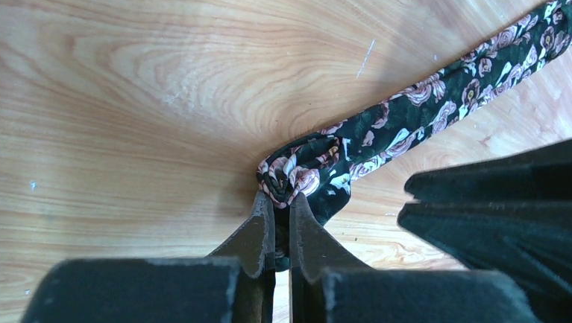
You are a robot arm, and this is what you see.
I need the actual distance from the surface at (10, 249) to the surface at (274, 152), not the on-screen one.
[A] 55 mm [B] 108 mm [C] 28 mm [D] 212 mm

B

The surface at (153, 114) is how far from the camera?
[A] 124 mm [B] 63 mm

A

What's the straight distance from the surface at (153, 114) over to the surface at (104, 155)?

23 mm.

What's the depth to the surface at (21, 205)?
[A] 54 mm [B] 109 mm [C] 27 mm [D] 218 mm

B

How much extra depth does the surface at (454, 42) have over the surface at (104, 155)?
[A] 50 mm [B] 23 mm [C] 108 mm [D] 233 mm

C

